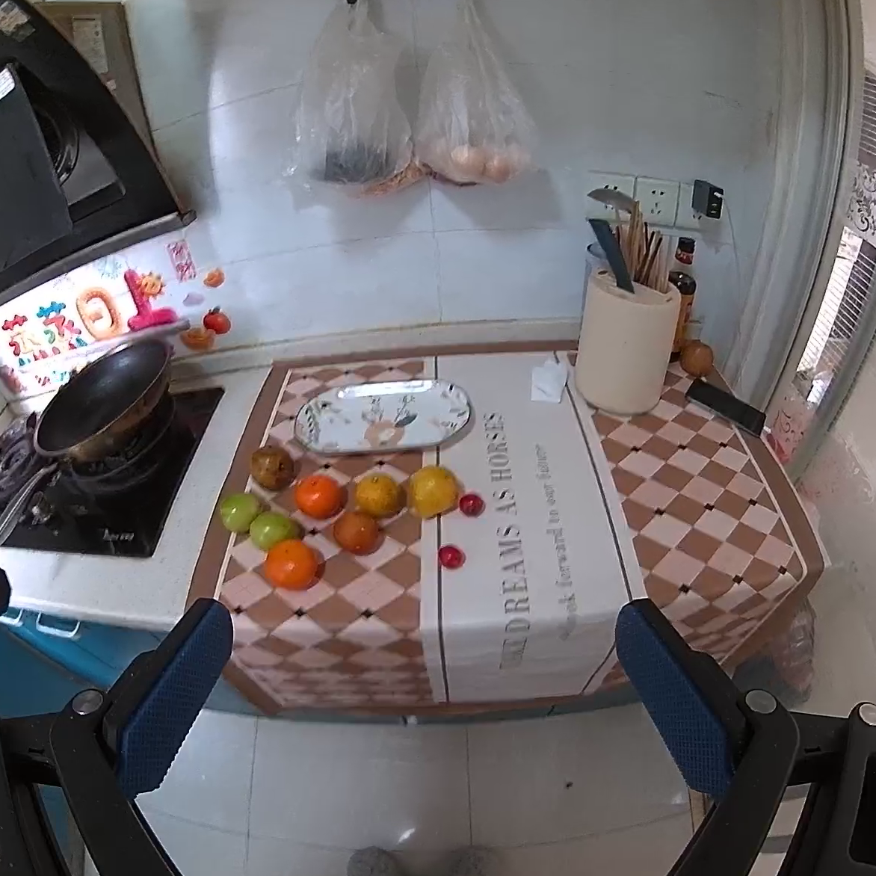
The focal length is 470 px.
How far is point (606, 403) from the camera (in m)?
0.69
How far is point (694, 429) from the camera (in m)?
0.66
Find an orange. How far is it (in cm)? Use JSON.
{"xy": [291, 563], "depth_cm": 52.1}
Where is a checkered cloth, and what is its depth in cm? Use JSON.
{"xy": [715, 547], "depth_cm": 51.7}
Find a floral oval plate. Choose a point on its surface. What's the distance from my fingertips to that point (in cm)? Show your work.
Where the fingertips would meet: pixel (429, 597), depth ≈ 12.9 cm
Floral oval plate: pixel (399, 415), depth ≈ 72.9 cm
Forward = object depth - fingertip depth = 72.9 - 12.9 = 60.0 cm
Right of the fingertips ≈ -4.2 cm
Down from the fingertips ≈ -12.2 cm
Straight-line distance = sqrt(forward^2 + right^2 + down^2) = sqrt(60.0^2 + (-4.2)^2 + (-12.2)^2) = 61.4 cm
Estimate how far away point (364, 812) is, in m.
0.93
